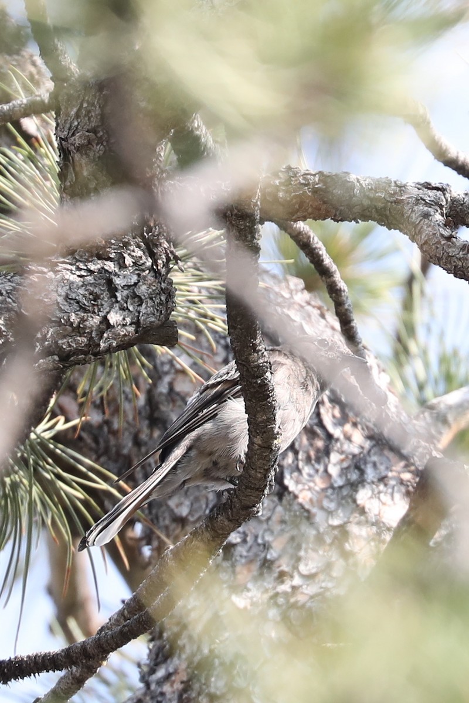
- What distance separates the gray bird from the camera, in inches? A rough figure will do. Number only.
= 20
